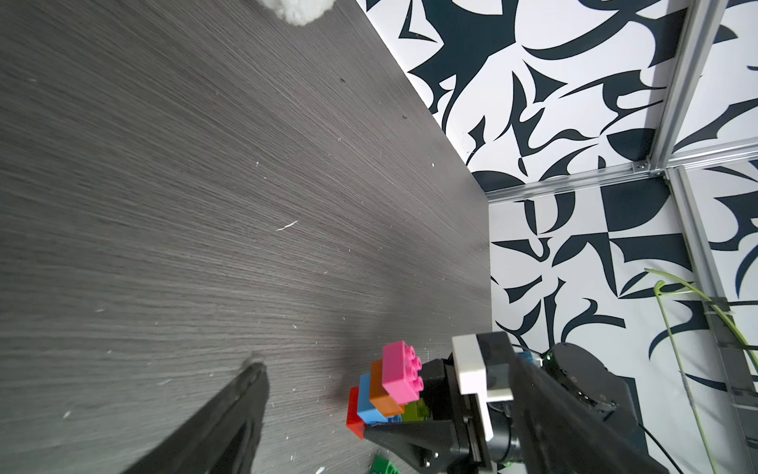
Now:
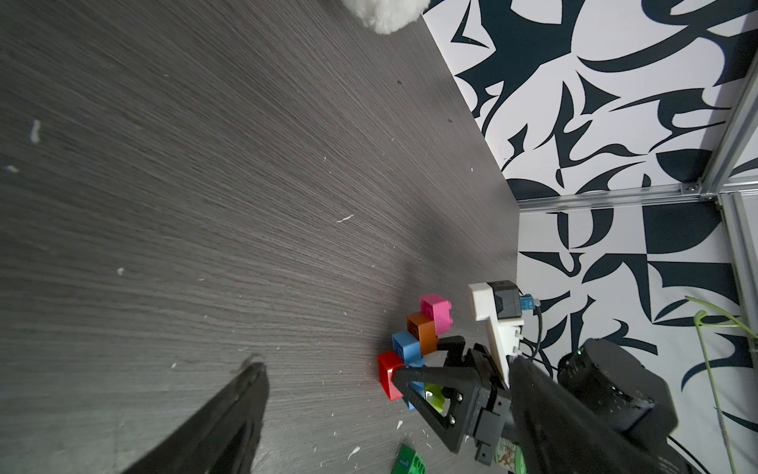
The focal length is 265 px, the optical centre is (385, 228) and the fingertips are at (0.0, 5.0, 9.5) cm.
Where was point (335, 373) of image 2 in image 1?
[287, 392]
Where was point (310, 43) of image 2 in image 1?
[230, 41]
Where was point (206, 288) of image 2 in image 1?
[108, 319]
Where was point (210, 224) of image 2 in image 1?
[108, 246]
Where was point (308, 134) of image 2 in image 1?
[233, 138]
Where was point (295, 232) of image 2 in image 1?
[225, 245]
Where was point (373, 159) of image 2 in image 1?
[317, 161]
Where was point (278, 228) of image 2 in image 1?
[202, 243]
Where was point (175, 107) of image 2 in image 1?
[50, 116]
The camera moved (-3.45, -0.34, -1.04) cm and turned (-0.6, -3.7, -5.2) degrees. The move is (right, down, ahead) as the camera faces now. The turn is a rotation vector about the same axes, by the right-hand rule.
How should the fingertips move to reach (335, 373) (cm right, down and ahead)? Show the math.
Match in image 1: (287, 392)
Lens distortion: small
With the camera's turn undone = (287, 392) rotated by (0.6, 3.7, 5.2) degrees = (293, 376)
Shift in x = 293 - 335 = -42 px
Pixels from centre = 293 - 385 = -92 px
Depth = (focal length * move right - pixels from centre * move ahead) / shift = (265 * (-3.45) - (-92) * (-1.04)) / (-42) = (-914.25 - 95.68) / (-42) = -1009.93 / (-42) = 24.0 cm
Right of the camera: about -4.6 cm
Down from the camera: about 12.3 cm
From the fingertips = (right, down, depth) - fingertips = (-4.6, 12.3, 24.0) - (0.0, 5.0, 9.5) = (-4.6, 7.3, 14.5) cm
If I closed now, would that point be between the fingertips? no
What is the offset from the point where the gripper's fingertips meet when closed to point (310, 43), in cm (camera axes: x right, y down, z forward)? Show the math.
Match in image 1: (230, 41)
Lens distortion: small
With the camera's turn undone = (230, 41) rotated by (0.6, 3.7, 5.2) degrees = (268, 31)
Shift in x = 268 - 310 = -42 px
Pixels from centre = 268 - 385 = -117 px
Depth = (focal length * move right - pixels from centre * move ahead) / shift = (265 * (-3.45) - (-117) * (-1.04)) / (-42) = (-914.25 - 121.68) / (-42) = -1035.93 / (-42) = 24.7 cm
Right of the camera: about -7.1 cm
Down from the camera: about -16.1 cm
From the fingertips = (right, down, depth) - fingertips = (-7.1, -16.1, 24.7) - (0.0, 5.0, 9.5) = (-7.1, -21.1, 15.2) cm
If I closed now, would that point be between the fingertips? no
